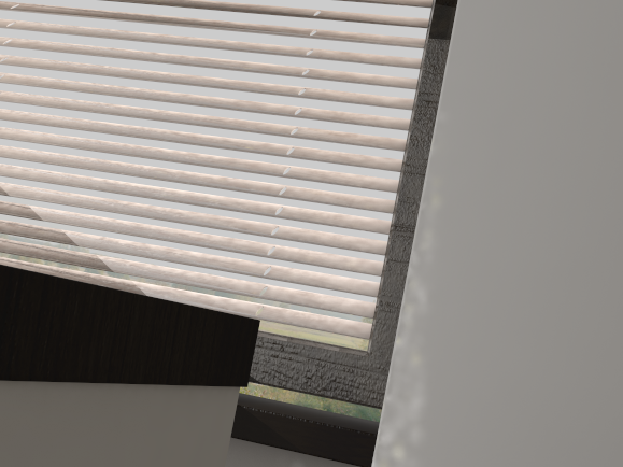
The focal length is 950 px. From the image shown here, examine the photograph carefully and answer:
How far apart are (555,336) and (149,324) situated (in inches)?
28.2

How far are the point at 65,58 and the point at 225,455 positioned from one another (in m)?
10.3

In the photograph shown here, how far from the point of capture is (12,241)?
181cm

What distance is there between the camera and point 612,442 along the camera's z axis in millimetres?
1125

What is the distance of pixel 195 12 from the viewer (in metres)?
11.2

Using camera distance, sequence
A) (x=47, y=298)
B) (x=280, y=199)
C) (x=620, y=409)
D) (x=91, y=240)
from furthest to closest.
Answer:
(x=280, y=199) → (x=91, y=240) → (x=620, y=409) → (x=47, y=298)

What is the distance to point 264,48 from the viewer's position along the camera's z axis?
5.57 feet

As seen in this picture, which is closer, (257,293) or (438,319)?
(438,319)

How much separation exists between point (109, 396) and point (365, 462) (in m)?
0.77

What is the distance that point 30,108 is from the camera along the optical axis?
10.3 m

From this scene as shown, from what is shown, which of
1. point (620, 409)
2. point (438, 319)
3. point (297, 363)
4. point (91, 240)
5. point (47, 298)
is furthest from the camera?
point (91, 240)

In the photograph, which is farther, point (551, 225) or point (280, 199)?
point (280, 199)

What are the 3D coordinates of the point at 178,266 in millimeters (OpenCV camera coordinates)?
(-1542, 385, 11121)

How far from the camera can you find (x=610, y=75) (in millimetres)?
1200

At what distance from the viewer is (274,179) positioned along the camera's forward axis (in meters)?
11.8

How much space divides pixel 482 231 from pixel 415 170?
339mm

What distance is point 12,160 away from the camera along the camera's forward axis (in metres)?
10.2

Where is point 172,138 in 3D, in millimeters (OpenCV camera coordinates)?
(-246, -168, 1721)

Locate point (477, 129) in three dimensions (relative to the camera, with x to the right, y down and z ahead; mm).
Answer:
(216, -134, 1243)

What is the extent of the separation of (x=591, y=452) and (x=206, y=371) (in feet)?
2.12

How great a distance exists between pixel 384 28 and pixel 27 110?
189 inches

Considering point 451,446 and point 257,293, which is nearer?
point 451,446

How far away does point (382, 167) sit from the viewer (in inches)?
62.5
